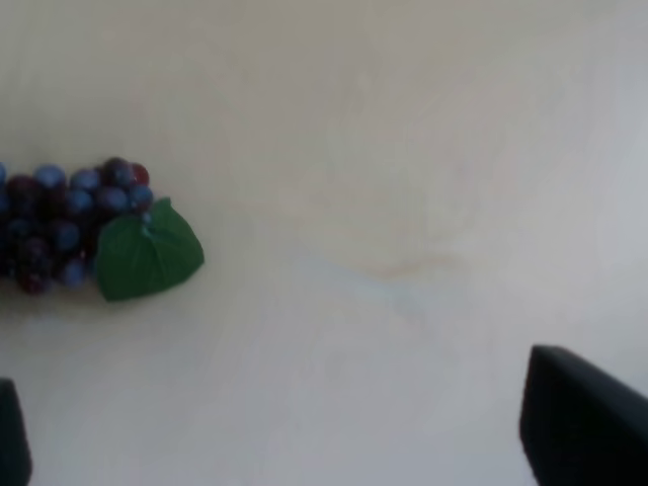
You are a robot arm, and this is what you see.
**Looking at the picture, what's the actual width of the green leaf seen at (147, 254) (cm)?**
The green leaf seen at (147, 254): about 6.4 centimeters.

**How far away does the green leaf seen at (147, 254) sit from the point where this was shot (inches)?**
14.2 inches from the camera.

